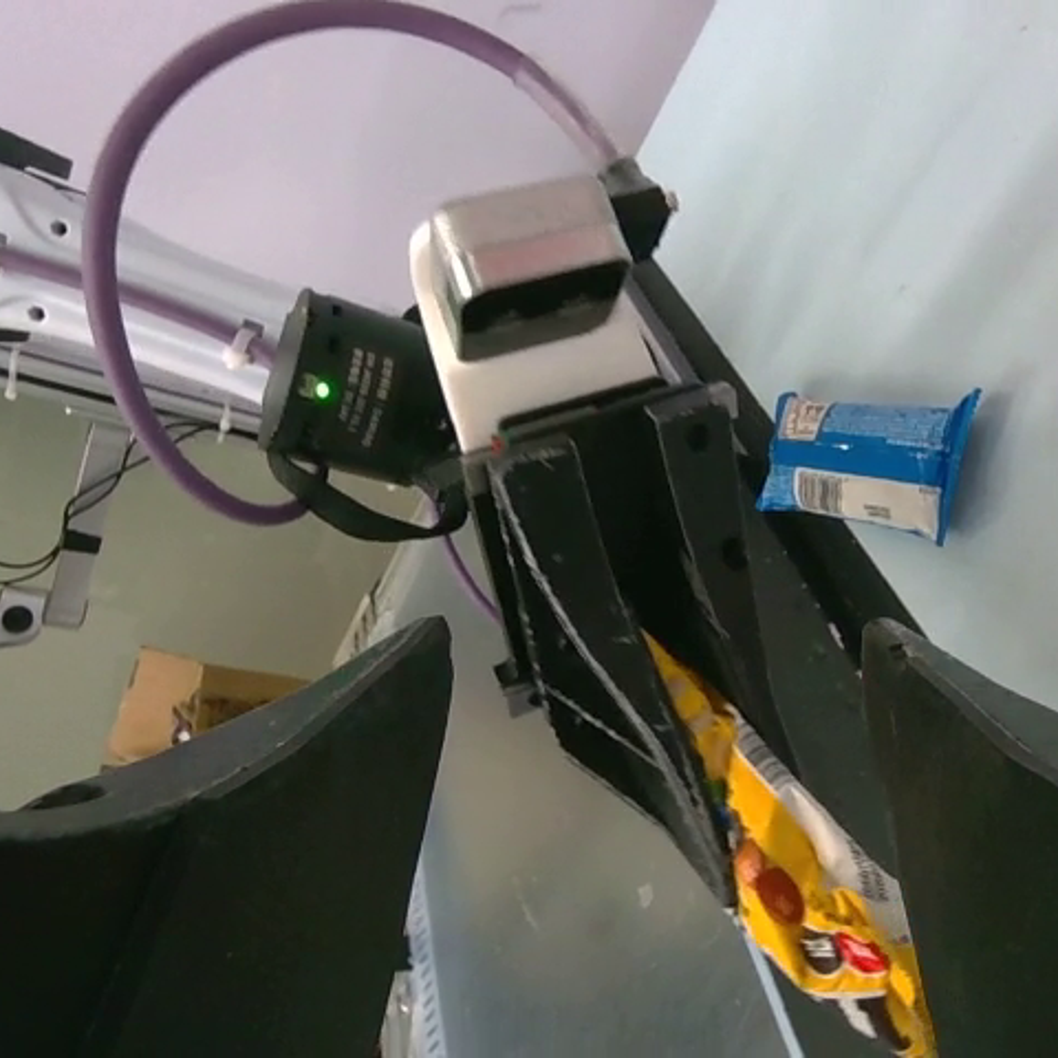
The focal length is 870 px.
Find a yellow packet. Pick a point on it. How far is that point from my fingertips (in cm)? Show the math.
Where the fingertips would meet: at (652, 631), depth ≈ 14.9 cm
Yellow packet: at (823, 913), depth ≈ 18.6 cm
Forward = object depth − fingertip depth = 18.6 − 14.9 = 3.7 cm
Right of the fingertips ≈ 3.7 cm
Down from the fingertips ≈ 6.6 cm
Total distance = √(forward² + right² + down²) = √(3.7² + 3.7² + 6.6²) = 8.4 cm
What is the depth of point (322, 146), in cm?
67.2
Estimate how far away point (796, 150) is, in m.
0.51
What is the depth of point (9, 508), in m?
0.77
